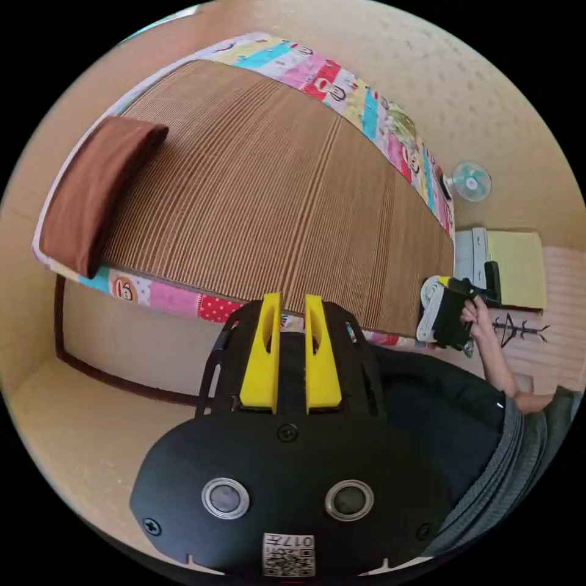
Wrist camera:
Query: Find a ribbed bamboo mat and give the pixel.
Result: (274,183)
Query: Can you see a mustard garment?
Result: no
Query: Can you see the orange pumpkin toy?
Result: no
